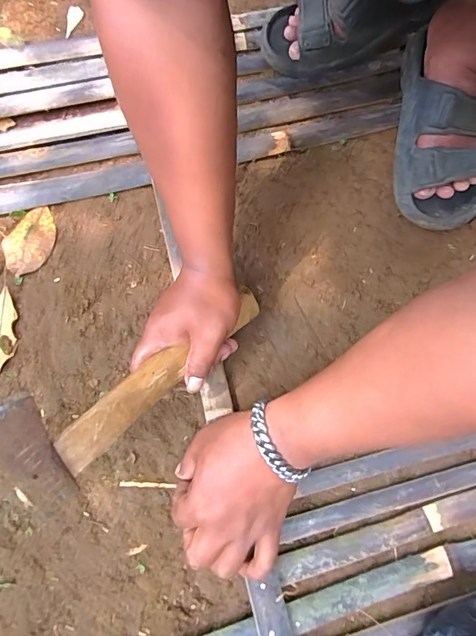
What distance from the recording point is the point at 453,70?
1.470 feet

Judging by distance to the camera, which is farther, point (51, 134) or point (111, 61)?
point (51, 134)

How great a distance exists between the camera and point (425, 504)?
403 mm

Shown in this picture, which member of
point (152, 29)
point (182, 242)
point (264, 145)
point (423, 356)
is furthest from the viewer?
point (264, 145)

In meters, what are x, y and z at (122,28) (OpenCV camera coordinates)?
(-0.076, -0.193, 0.266)

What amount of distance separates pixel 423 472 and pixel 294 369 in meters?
0.16

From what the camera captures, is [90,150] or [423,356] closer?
[423,356]

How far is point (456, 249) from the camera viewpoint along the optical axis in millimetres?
494

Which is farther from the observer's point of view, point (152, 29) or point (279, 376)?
point (279, 376)

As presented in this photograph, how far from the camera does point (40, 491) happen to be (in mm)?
314

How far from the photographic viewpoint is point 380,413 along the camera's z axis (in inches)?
10.08

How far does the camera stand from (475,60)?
16.64 inches

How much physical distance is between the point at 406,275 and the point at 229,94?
29.8 cm

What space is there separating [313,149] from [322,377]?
0.36 meters

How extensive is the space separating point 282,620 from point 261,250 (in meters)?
0.37

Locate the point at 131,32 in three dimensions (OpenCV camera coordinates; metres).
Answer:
(-0.070, -0.190, 0.266)

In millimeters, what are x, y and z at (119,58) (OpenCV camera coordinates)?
(-82, -182, 282)

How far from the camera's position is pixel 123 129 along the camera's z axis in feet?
1.78

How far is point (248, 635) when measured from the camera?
1.217 ft

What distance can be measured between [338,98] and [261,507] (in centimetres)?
50.8

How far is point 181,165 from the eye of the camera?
0.32 m

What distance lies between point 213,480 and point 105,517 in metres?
0.15

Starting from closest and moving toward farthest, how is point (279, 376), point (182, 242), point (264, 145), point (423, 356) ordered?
point (423, 356)
point (182, 242)
point (279, 376)
point (264, 145)
